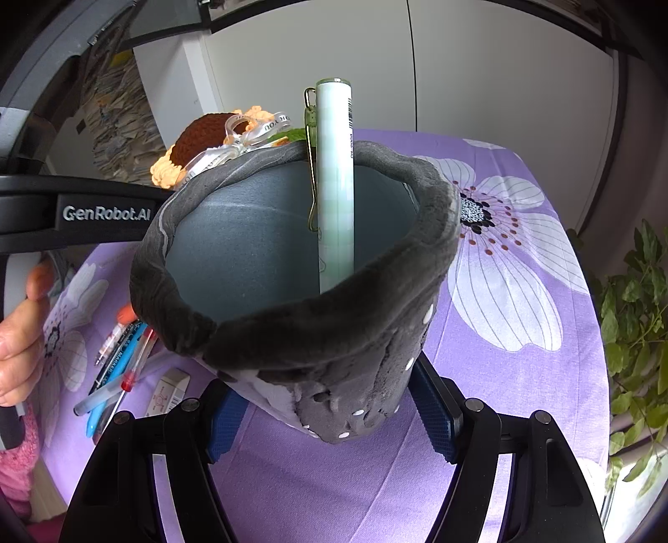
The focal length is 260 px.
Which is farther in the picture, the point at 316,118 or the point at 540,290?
the point at 540,290

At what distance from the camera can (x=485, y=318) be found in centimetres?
13.4

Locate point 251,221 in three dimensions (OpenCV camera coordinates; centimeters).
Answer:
(-2.5, -2.0, 7.7)

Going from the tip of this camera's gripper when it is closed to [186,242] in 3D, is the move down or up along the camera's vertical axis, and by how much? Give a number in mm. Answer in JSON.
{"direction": "up", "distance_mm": 49}

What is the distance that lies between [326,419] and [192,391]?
102mm

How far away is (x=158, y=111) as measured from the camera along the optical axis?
539mm

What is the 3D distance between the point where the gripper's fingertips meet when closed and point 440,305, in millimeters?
70

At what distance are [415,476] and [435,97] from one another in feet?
2.10

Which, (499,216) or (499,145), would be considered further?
(499,145)

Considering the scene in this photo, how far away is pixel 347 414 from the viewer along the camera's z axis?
0.07 m

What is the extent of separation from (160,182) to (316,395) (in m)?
0.38

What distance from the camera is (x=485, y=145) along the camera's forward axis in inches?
11.78

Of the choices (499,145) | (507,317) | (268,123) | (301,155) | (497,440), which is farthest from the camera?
(499,145)

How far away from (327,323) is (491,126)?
65.4cm

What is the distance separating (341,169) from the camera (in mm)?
63

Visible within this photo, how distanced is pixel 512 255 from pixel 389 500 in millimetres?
181

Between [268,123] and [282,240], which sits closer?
[282,240]

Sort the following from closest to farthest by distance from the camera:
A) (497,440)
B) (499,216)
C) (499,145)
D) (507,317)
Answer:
(497,440)
(507,317)
(499,216)
(499,145)

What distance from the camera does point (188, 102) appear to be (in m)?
0.51

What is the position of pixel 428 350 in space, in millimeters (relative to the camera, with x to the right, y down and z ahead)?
(51, 34, 128)

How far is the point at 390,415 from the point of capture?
0.10 meters

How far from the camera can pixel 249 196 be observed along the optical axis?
0.08m

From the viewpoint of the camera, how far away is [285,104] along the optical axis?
54.1 centimetres

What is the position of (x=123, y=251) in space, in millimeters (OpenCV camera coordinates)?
(-266, -45, 248)

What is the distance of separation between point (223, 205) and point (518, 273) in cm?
18.5

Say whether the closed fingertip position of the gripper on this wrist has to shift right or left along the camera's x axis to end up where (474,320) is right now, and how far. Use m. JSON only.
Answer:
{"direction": "right", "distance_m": 0.083}

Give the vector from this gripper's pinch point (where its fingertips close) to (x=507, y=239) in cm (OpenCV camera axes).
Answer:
(14.2, -7.4, 4.4)
